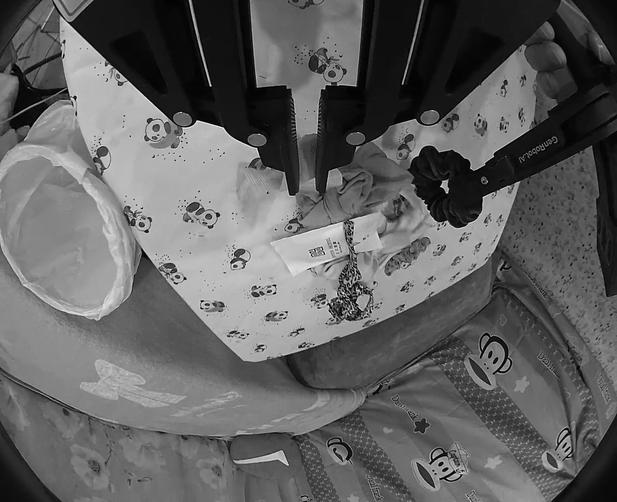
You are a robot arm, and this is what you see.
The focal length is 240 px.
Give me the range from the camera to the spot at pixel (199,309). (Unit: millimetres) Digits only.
295
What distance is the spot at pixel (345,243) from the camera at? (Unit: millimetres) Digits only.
228
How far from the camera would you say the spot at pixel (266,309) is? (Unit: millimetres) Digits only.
331
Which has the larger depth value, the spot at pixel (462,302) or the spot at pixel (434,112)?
spot at pixel (462,302)
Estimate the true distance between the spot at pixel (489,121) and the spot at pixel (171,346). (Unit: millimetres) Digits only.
641
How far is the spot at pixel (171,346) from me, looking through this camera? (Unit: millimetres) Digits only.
359
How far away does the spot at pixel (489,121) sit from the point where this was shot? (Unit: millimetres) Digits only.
238
